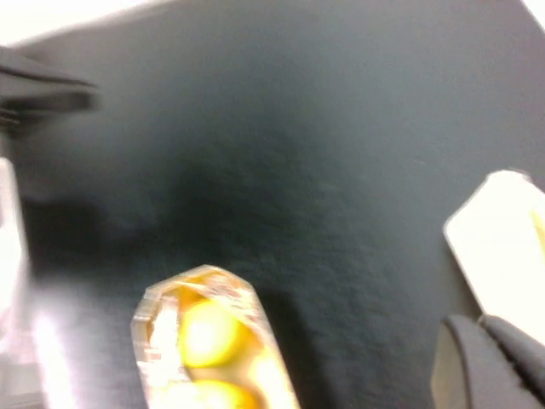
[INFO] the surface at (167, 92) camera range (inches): 22.5
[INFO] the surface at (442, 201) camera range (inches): 19.5
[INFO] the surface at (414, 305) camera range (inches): 18.2
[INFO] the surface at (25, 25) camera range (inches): 25.0
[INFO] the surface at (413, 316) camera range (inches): 18.0
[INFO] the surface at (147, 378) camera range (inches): 17.9
